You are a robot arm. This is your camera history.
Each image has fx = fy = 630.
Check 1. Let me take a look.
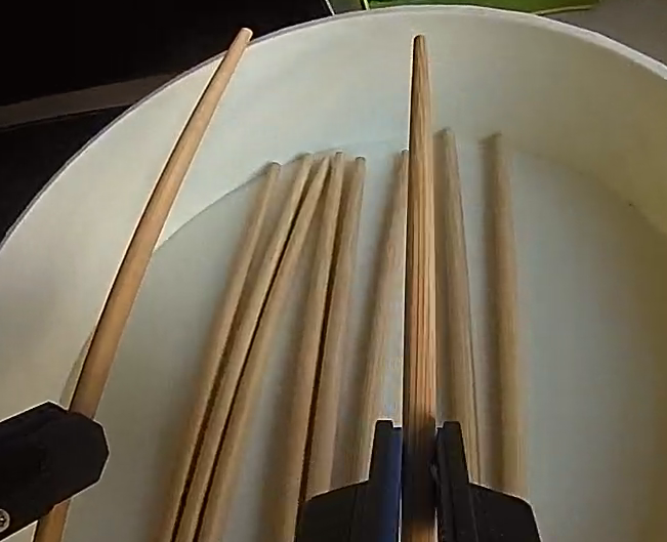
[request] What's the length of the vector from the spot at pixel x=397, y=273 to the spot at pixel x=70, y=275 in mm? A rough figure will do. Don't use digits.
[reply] One hundred thirty-seven millimetres
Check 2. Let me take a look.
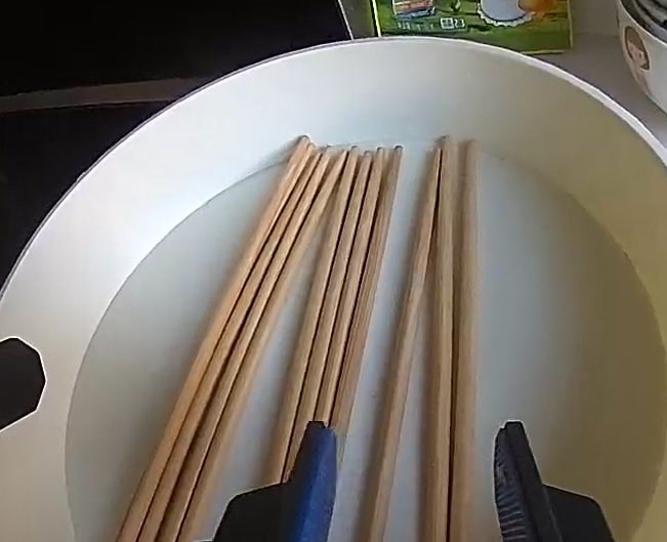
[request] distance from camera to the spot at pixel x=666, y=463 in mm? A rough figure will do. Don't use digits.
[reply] One hundred eighty-six millimetres
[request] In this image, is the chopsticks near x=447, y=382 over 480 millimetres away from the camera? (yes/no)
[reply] No
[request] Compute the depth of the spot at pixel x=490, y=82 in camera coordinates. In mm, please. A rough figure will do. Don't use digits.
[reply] Two hundred sixty millimetres
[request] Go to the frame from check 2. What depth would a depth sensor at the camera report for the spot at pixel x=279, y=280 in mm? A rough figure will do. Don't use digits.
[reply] Two hundred eighty-two millimetres
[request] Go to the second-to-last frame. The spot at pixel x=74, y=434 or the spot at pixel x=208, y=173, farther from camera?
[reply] The spot at pixel x=208, y=173
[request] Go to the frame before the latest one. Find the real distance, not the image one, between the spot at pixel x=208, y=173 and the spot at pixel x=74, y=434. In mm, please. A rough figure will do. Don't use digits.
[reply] One hundred forty-six millimetres
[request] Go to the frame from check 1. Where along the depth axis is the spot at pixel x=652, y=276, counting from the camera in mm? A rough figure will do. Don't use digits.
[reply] One hundred seventy-eight millimetres
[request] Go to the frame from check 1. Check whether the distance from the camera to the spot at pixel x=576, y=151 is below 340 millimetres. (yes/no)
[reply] Yes
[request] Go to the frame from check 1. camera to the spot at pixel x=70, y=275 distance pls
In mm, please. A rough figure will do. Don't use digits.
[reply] Two hundred forty-eight millimetres
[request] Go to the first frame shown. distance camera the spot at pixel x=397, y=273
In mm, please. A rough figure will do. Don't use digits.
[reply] Two hundred thirteen millimetres
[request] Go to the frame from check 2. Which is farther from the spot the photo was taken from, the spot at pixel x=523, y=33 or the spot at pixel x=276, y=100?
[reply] The spot at pixel x=523, y=33
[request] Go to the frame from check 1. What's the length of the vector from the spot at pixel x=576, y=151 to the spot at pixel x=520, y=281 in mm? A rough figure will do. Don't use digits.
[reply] Forty-nine millimetres
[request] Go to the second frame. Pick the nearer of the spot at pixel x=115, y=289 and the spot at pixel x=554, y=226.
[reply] The spot at pixel x=554, y=226
